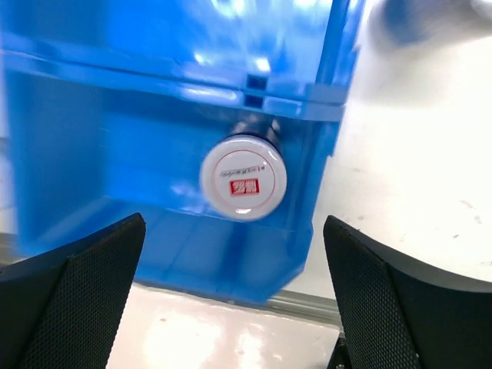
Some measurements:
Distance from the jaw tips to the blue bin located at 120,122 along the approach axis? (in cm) approximately 16.8 centimeters
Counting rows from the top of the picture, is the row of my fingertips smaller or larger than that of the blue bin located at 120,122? larger
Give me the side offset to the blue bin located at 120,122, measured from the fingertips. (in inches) 5.0 inches left
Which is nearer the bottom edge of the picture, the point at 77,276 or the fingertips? the point at 77,276
